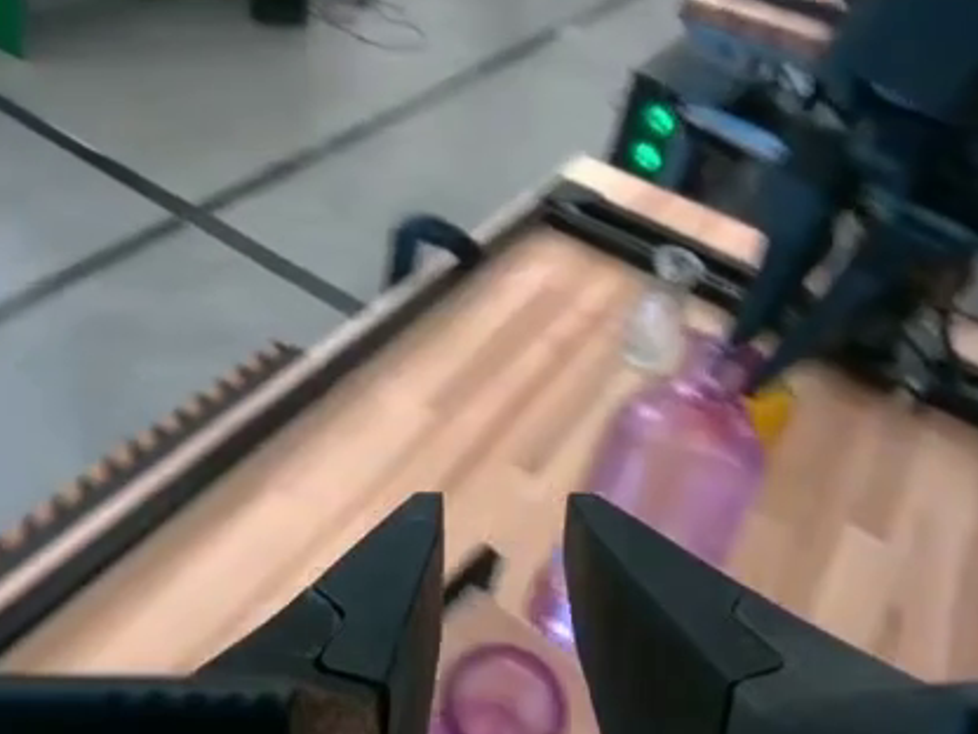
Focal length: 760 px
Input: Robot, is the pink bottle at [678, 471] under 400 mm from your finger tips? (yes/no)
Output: yes
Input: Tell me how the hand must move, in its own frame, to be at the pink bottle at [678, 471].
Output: right by 75 mm / down by 66 mm / forward by 156 mm
